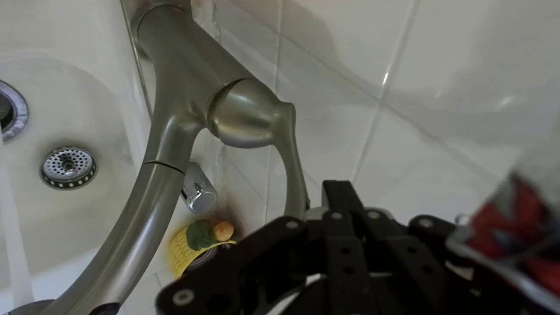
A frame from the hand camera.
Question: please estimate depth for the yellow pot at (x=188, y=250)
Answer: The yellow pot at (x=188, y=250) sits about 49.6 cm away.

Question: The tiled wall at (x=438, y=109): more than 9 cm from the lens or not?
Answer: Yes

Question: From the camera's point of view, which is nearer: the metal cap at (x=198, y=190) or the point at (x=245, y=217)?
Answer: The metal cap at (x=198, y=190) is closest.

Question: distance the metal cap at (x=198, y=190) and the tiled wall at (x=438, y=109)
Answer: approx 31.9 cm

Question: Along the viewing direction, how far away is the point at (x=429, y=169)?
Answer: Somewhere near 19.1 cm.

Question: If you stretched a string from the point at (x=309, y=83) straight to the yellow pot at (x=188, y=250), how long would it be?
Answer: They're about 35.5 cm apart.

